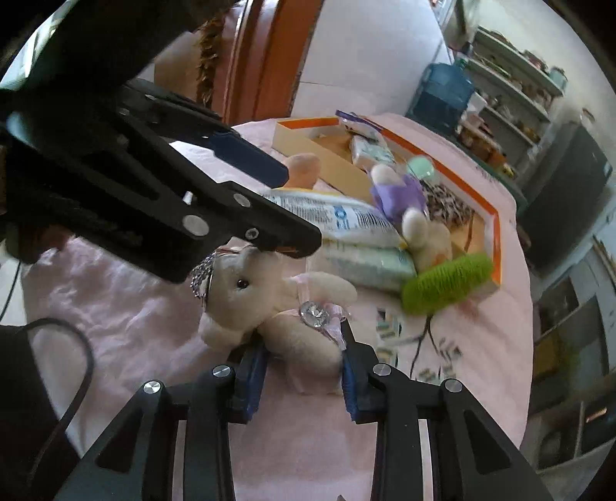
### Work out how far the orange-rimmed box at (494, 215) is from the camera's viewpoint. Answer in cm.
28.5 cm

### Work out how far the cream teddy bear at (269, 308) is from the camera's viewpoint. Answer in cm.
9.9 cm

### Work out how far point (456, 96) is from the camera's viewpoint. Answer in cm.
80.3 cm

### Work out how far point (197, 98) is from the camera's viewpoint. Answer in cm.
39.0 cm

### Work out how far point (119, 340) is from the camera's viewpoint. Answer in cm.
9.4 cm

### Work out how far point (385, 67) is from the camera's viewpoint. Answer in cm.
53.1 cm

